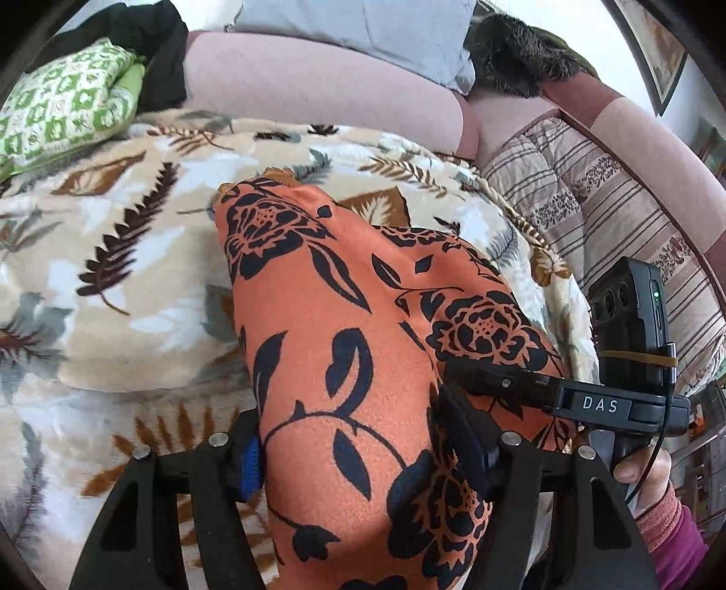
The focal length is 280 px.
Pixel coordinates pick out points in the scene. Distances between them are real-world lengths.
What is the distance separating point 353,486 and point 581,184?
73.3 cm

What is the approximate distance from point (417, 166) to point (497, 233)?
0.213 m

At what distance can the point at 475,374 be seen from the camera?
0.158 m

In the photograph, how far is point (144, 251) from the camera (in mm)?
196

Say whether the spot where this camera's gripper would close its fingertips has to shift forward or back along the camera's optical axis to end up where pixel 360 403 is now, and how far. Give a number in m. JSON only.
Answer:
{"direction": "back", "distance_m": 0.049}

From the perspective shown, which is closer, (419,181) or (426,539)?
(426,539)

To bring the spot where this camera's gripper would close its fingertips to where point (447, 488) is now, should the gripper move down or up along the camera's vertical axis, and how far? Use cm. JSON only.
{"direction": "down", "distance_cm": 2.8}

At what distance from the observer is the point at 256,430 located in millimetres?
83

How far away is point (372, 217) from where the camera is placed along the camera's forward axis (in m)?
0.345

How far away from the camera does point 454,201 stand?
1.494 feet

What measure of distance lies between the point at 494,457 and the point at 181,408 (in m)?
0.179

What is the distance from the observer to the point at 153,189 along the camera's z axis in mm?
237

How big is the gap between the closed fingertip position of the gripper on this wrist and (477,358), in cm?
9.3

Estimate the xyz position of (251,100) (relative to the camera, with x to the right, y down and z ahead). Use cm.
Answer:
(-19.8, -37.8, 36.0)

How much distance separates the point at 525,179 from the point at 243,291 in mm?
682

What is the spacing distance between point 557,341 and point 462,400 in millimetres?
366

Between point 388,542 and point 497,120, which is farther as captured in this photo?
point 497,120

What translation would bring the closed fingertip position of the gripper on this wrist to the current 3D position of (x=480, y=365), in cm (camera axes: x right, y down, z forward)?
(7.3, -0.2, 2.9)

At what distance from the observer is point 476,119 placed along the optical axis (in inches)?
23.52

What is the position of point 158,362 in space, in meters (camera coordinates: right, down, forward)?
(-0.143, 0.035, 0.154)

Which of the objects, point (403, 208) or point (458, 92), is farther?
point (458, 92)

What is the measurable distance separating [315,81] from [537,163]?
1.779ft

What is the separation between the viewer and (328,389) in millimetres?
83

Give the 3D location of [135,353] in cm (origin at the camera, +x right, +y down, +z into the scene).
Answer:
(-16.3, 3.0, 15.0)

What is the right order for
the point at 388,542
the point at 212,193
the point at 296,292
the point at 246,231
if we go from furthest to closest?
the point at 212,193, the point at 246,231, the point at 296,292, the point at 388,542

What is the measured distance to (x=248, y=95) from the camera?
350 mm

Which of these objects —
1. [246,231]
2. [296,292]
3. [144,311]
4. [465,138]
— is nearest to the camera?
[296,292]
